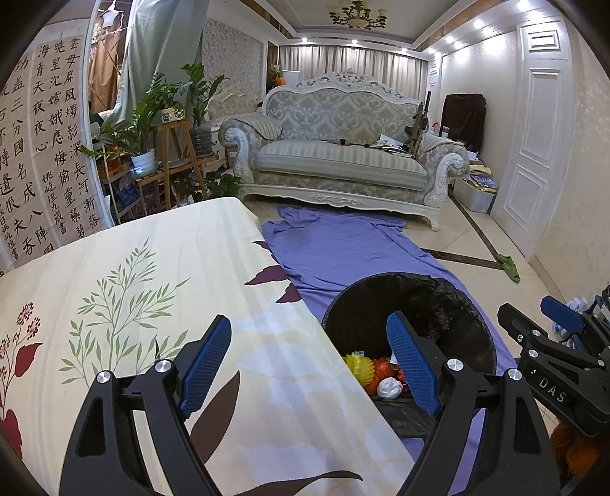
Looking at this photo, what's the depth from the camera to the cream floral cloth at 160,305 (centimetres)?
about 21.5 cm
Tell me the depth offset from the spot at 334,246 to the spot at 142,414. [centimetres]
about -126.3 cm
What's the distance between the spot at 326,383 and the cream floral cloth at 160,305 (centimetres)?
about 18.9 cm
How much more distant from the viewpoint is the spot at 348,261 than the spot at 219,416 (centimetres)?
about 114.4 cm
